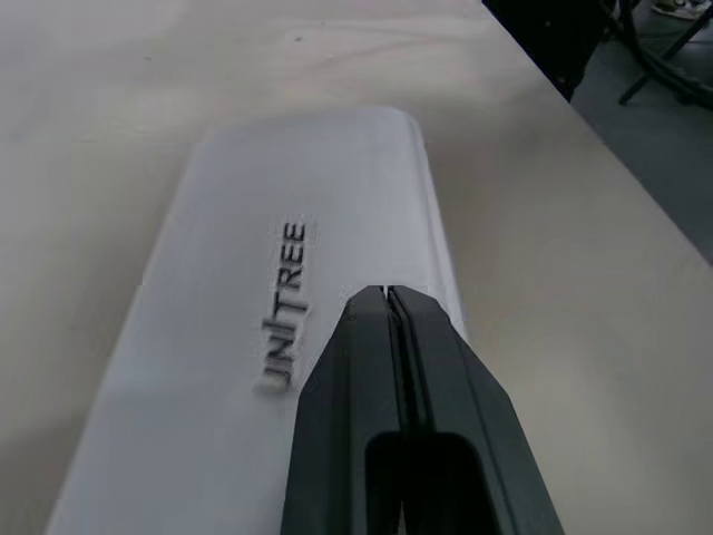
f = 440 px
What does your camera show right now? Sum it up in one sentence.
My dark, closed gripper is in front of a whitish box marked UNITREE, which rests on a pale tabletop.

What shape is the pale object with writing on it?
It's a long rectangle with rounded corners.

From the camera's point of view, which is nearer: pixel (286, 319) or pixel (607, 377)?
Pixel (286, 319), by the look of it.

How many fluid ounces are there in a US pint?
16 US fluid ounces

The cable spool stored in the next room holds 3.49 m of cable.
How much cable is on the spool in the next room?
3.49 m

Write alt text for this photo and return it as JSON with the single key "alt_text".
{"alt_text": "A dark gripper in front of a pale rectangular box with dark lettering, lying on a light-coloured surface"}

